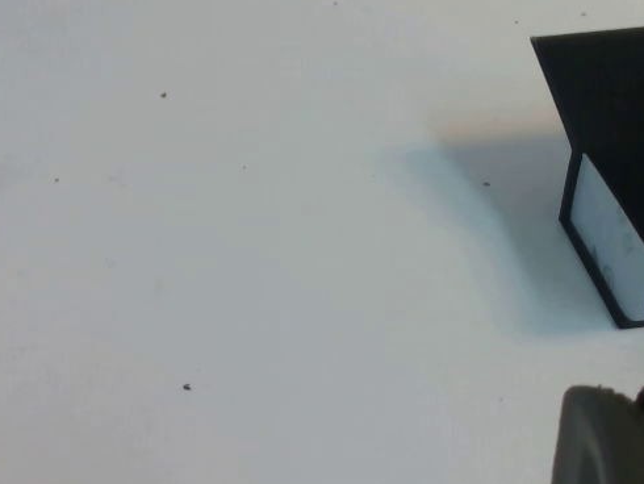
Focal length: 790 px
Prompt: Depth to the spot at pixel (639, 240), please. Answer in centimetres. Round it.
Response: I'd say 28 cm.

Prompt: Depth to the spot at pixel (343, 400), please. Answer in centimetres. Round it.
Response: I'd say 28 cm.

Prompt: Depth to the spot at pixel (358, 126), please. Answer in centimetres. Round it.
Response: I'd say 41 cm.

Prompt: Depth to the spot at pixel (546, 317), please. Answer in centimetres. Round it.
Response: I'd say 30 cm.

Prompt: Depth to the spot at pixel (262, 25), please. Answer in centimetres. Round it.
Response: I'd say 50 cm.

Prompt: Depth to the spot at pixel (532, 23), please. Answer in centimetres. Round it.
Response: I'd say 48 cm.

